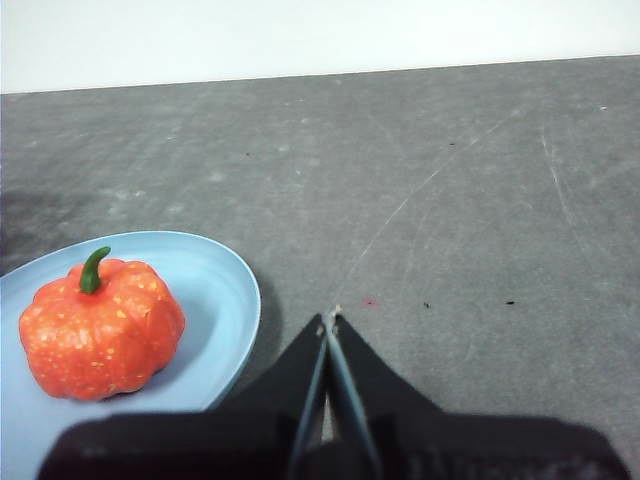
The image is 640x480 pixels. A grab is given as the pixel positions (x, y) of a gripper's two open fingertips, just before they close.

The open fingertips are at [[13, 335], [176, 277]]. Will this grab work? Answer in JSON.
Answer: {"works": true}

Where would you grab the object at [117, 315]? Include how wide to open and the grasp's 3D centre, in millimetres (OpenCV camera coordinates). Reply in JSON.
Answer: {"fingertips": [[9, 364], [179, 282]], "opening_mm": 90, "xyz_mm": [-123, 44, 245]}

